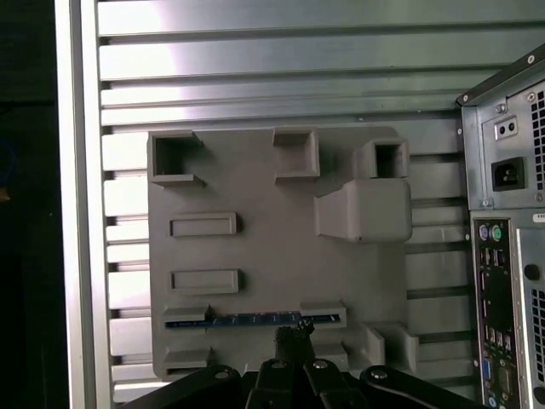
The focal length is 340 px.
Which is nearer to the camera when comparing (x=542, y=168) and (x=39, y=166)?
(x=542, y=168)

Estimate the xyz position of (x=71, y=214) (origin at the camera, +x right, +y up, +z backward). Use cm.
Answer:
(-17.1, -0.4, -28.5)

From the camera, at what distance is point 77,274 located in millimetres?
283

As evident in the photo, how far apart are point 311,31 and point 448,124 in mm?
148

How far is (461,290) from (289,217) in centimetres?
16.7

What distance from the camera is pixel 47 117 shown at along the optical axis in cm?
106.2

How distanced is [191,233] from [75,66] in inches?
7.10

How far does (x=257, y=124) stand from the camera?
0.294 m

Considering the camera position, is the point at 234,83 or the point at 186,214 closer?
the point at 186,214

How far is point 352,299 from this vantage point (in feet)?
0.939

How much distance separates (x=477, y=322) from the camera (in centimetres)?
28.4

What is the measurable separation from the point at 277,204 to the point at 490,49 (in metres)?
0.241

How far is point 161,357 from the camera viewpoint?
10.99 inches

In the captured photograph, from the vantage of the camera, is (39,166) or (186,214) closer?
(186,214)

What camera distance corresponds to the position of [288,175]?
0.811 ft

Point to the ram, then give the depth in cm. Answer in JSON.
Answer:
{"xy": [256, 320], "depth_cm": 26.7}

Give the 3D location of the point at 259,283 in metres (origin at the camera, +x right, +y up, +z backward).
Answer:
(-0.010, -0.062, -0.283)

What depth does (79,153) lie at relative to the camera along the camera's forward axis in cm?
28.9
